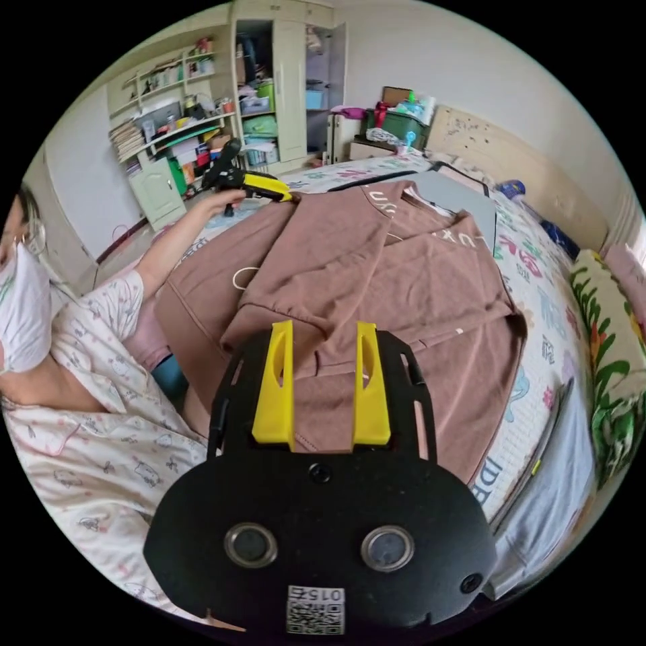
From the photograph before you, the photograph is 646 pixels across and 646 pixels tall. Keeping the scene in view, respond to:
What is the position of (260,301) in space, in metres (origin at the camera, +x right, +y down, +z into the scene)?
(-0.086, -0.039, 0.258)

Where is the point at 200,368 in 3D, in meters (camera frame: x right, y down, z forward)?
(-0.163, 0.053, 0.225)

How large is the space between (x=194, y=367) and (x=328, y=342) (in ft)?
0.619

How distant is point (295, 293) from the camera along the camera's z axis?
0.867 ft

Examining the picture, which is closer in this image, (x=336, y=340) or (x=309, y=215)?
(x=336, y=340)

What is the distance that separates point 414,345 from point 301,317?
0.506ft

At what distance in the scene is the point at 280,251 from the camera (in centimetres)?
33.6

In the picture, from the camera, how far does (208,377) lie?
217 millimetres

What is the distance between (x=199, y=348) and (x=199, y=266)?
0.191 m

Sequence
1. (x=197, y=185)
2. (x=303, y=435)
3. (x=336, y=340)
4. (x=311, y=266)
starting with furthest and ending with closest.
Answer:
(x=197, y=185), (x=311, y=266), (x=336, y=340), (x=303, y=435)

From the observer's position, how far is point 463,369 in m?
0.233

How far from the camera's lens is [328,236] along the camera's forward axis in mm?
364

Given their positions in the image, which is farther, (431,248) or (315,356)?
(431,248)

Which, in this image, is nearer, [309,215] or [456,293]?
[456,293]

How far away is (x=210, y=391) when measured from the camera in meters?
0.207

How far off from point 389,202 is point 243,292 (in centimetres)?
48.0

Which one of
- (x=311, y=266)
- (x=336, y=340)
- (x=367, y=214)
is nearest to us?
(x=336, y=340)

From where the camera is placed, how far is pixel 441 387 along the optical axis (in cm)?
21.9

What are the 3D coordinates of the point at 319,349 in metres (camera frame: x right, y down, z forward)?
(-0.002, 0.025, 0.235)

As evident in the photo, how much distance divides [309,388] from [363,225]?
36.2 centimetres

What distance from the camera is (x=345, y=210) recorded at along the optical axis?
42.7cm

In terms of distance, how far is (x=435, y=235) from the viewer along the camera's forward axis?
0.372m

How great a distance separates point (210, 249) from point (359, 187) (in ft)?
1.573
